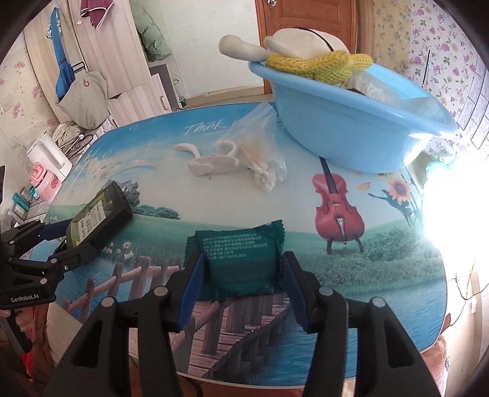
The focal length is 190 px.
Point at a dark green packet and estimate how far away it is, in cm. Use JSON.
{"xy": [243, 259], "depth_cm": 11.6}
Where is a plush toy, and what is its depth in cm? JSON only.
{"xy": [316, 55], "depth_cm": 9.4}
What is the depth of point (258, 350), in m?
0.094
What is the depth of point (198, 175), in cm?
19.0
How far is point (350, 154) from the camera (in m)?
0.147
